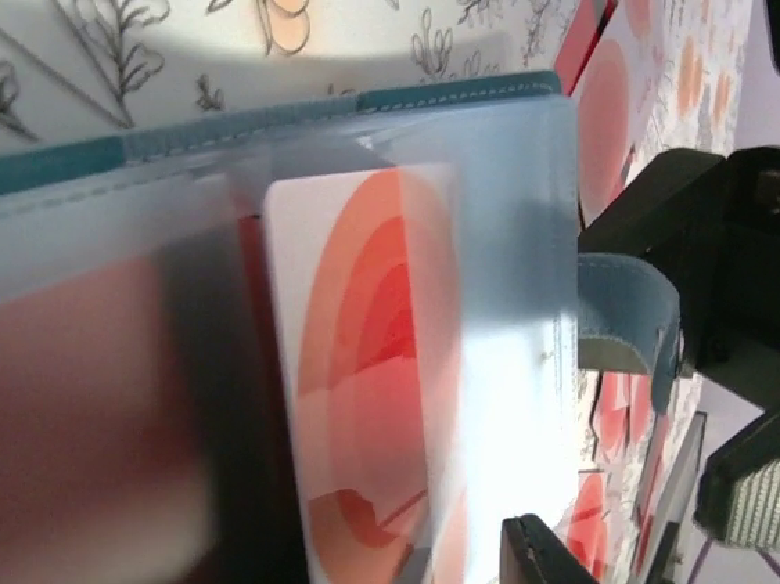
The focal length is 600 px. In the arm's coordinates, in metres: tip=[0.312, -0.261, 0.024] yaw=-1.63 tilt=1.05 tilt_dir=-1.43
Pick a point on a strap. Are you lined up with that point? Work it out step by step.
Strap: at (621, 325)
Spot straight below the gripper: (409, 538)
Offset right in the picture ≈ 0.065 m
Offset up in the picture ≈ 0.022 m
Picture right, in the arm's axes = (cos(yaw), sin(yaw)) = (cos(-1.63), sin(-1.63)) = (-0.059, -0.998)
Picture up, in the arm's axes = (-sin(yaw), cos(yaw)) = (0.998, -0.059)
Move = offset right × picture right + offset up × picture up = 0.065 × (-0.059, -0.998) + 0.022 × (0.998, -0.059) = (0.018, -0.066) m
New position = tip + move = (0.312, -0.261) + (0.018, -0.066) = (0.330, -0.327) m
Length of the move = √(0.018² + (-0.066)²) = 0.068 m
Lined up (within 0.02 m)? 0.068 ≥ 0.02, so no
